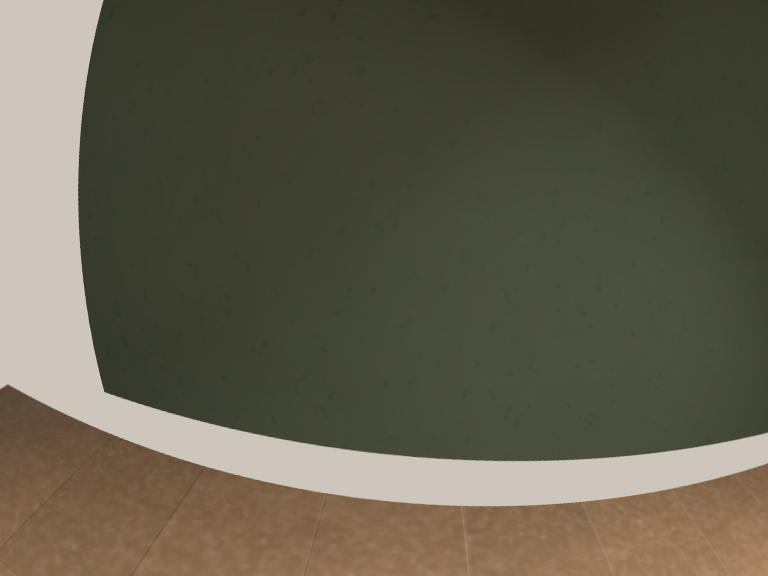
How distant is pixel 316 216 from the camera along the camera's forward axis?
4.427 ft

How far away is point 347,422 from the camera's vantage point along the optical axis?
157.1 cm

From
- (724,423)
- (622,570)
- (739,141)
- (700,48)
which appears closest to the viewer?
(622,570)

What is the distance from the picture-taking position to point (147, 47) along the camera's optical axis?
1.193 metres

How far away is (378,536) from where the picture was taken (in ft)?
3.714

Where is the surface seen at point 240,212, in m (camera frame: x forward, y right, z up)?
(1.365, -0.565, 0.298)

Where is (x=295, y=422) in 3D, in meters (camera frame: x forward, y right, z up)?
(1.595, -0.407, -0.619)

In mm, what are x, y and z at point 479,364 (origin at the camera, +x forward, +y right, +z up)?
(1453, 389, -312)

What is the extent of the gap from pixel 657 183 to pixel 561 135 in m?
0.487

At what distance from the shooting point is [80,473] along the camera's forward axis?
1080 mm

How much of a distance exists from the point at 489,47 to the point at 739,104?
133.4 centimetres

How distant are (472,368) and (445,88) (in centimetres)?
109.2

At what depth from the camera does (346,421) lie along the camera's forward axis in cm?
157.0

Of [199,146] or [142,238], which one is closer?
[199,146]

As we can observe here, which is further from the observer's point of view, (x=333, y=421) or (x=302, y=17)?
(x=333, y=421)

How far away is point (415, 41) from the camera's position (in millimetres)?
1152

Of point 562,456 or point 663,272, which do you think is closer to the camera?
point 663,272

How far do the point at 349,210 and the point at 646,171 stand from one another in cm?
121.9

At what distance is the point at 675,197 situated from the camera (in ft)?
3.950

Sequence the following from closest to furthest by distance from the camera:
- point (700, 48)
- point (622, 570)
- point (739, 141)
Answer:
point (622, 570) < point (700, 48) < point (739, 141)

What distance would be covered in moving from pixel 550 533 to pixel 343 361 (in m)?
1.110

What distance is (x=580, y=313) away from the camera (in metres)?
1.367

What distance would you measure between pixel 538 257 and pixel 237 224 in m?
1.179
